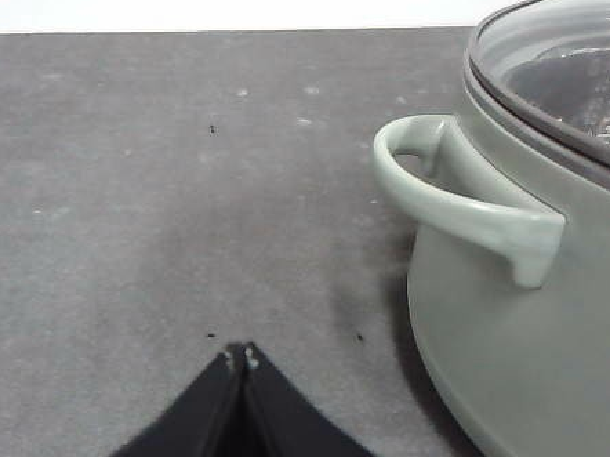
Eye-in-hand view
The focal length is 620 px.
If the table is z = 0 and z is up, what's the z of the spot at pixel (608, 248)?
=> It's 119 millimeters up.
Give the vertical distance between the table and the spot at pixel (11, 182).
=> Its height is 0 millimeters.
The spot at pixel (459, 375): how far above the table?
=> It's 40 millimeters up.
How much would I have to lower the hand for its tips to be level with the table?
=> I'd estimate 116 millimeters.
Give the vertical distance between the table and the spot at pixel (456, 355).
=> It's 46 millimeters up.
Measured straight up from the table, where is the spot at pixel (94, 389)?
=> Its height is 0 millimeters.
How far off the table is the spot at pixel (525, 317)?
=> Its height is 84 millimeters.
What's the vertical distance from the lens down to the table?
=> It's 212 millimeters up.
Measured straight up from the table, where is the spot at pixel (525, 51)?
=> It's 128 millimeters up.
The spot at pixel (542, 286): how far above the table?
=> Its height is 97 millimeters.
